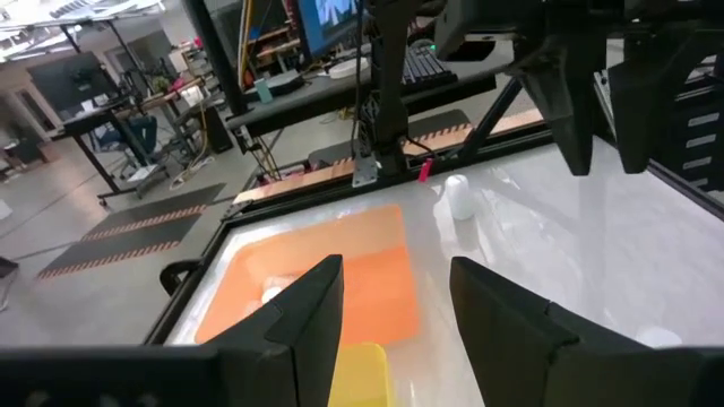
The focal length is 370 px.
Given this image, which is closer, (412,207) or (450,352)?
(450,352)

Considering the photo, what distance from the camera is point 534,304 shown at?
73 millimetres

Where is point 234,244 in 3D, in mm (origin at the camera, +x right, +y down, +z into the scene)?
(-249, 71, 698)

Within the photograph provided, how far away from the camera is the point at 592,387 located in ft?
0.165

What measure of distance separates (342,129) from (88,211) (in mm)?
2965

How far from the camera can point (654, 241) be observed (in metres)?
0.399

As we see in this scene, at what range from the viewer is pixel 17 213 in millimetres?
4554

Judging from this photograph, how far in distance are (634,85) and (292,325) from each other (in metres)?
0.238

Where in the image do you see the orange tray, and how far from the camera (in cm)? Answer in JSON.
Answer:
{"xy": [379, 285], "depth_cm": 47.7}

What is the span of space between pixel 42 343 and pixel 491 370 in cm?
295.4

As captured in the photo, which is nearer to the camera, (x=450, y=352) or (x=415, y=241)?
(x=450, y=352)

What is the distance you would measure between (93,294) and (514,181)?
9.434 ft

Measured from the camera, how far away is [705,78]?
24.31 inches

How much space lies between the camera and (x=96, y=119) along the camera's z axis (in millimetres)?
3535

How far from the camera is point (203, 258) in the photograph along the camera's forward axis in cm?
65.7

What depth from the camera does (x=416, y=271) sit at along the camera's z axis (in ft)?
1.566

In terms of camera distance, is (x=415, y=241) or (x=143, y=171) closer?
(x=415, y=241)

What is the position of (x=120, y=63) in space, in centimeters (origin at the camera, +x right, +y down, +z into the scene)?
(-281.1, -164.8, 416.3)
